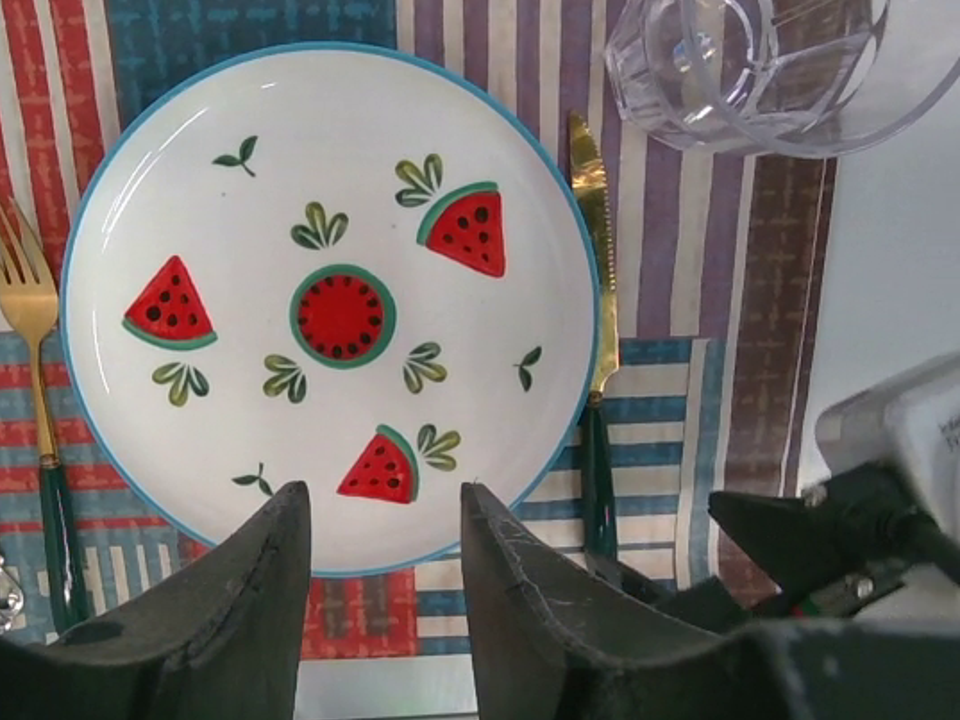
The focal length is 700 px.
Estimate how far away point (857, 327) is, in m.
0.298
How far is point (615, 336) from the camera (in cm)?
29.0
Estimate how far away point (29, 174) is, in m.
0.265
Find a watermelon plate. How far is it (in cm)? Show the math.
Location: (335, 304)
Edge pixels: (307, 279), (380, 352)
Size in the image = √((380 - 307)² + (352 - 279)²) = 103 px
Actual size ≈ 4.1 cm
Depth = focal length · actual size / size in the image = 700 · 4.1 / 103 = 27.9 cm
